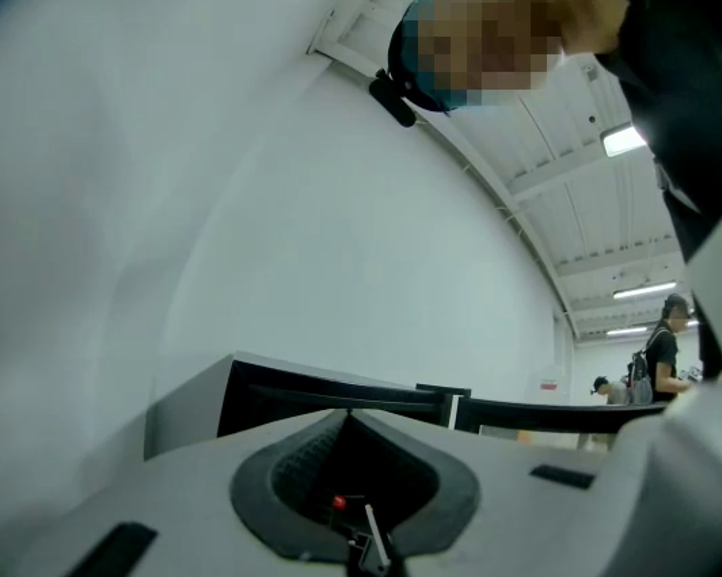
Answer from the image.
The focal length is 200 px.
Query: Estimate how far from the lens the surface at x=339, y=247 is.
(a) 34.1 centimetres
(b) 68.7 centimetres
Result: (b)
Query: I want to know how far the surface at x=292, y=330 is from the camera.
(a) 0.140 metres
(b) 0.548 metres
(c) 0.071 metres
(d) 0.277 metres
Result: (b)
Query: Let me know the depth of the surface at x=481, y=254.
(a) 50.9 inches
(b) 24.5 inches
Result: (a)
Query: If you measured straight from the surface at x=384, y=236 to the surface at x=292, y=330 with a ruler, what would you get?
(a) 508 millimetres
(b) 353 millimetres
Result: (a)
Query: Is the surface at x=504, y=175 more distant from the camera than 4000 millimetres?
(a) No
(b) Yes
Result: (a)
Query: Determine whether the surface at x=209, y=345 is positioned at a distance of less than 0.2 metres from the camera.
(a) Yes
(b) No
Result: (b)
